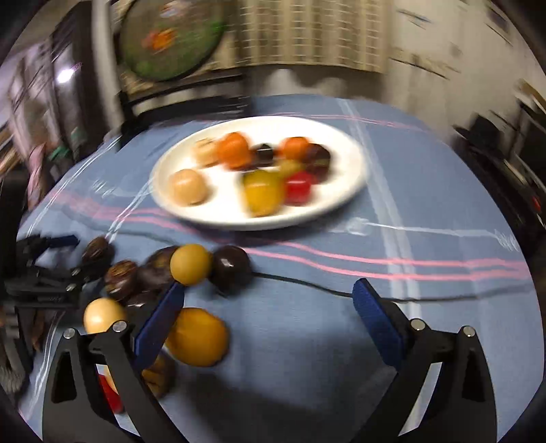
Input: ok so pixel (x=411, y=206) and pixel (x=180, y=354), which one is further away from the camera in this shot
Output: Pixel (x=411, y=206).
Input: Please report the distance between the lens and the yellow ball located at (x=190, y=264). In inches, please. Not visible? Then just say 'N/A'.
Output: Approx. 4.7 in.
Input: Point to an orange-yellow fruit. Not visible? Then just say 'N/A'.
Output: (x=197, y=337)
Input: What is the true 3D distance from pixel (x=133, y=253) to pixel (x=353, y=361)? In inches, please.
Output: Approx. 8.3 in.
